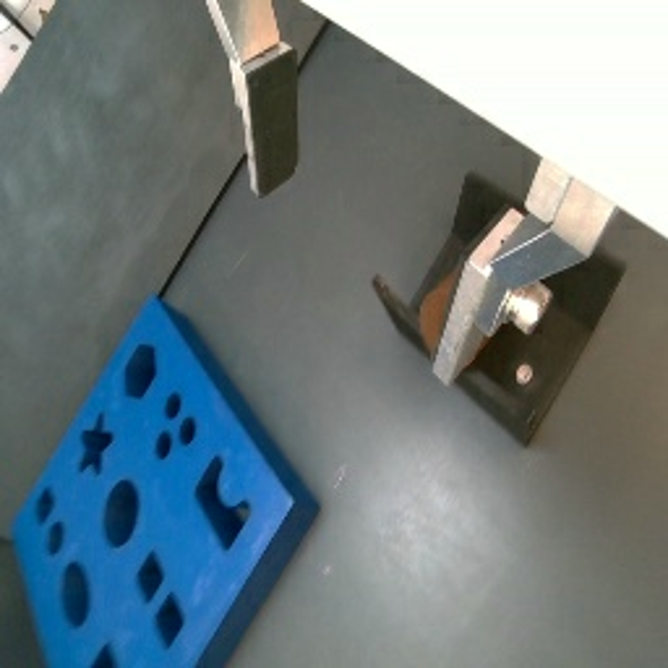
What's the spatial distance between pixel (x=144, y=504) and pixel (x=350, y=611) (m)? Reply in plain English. Around 0.19m.
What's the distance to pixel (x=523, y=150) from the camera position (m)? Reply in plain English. 0.35m or so.
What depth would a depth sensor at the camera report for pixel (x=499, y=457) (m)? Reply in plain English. It's roughly 0.30m from the lens.
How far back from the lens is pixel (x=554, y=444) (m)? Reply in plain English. About 0.28m from the camera.
